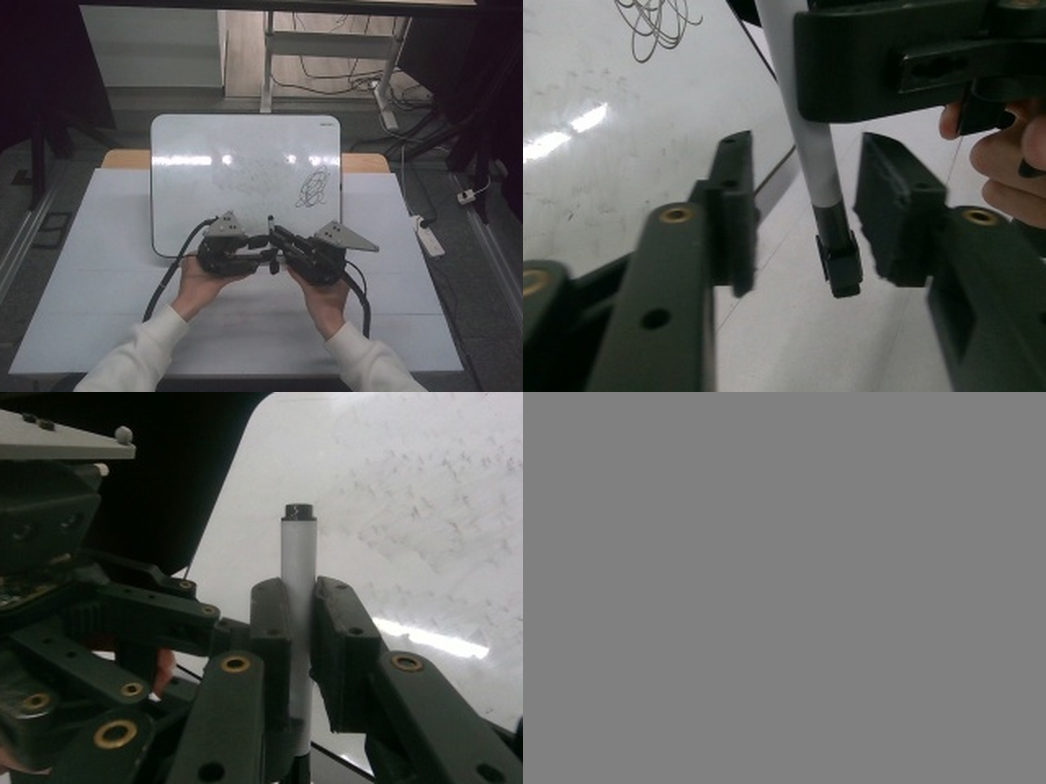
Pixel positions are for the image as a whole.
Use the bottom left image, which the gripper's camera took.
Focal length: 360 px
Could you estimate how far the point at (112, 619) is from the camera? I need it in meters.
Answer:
0.149 meters
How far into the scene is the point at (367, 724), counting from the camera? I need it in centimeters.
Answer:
7.8 centimeters
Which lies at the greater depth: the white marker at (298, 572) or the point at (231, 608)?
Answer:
The point at (231, 608)
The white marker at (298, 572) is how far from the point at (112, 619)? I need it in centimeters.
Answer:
9.1 centimeters
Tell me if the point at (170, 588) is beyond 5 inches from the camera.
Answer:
Yes
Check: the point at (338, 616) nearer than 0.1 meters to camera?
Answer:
Yes
